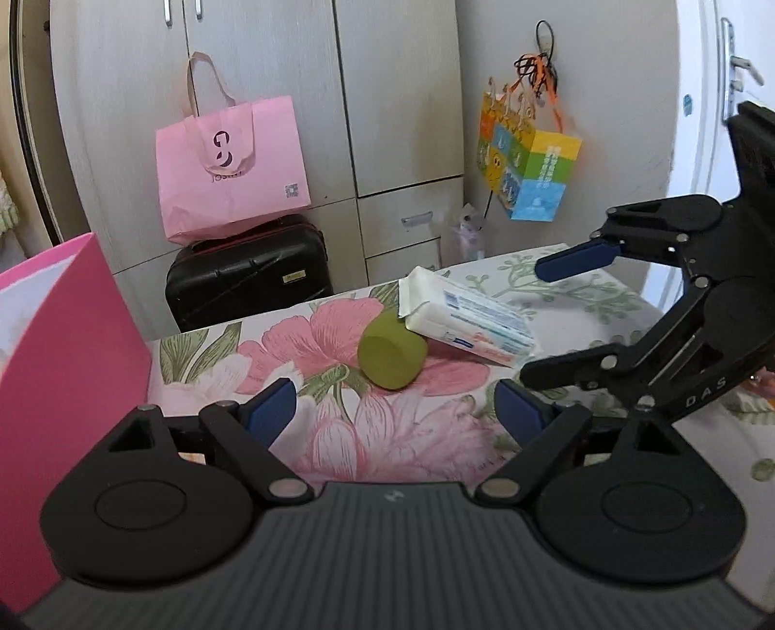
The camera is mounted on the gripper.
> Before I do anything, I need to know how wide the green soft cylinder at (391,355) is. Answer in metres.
About 0.041m, judging by the image.
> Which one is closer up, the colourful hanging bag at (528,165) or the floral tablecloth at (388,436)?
That would be the floral tablecloth.
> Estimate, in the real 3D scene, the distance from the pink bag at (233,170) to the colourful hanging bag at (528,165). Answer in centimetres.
The distance is about 57.5cm.
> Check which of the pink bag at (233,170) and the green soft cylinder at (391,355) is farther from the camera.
My answer is the pink bag.
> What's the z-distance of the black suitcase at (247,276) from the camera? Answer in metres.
Maybe 0.670m.
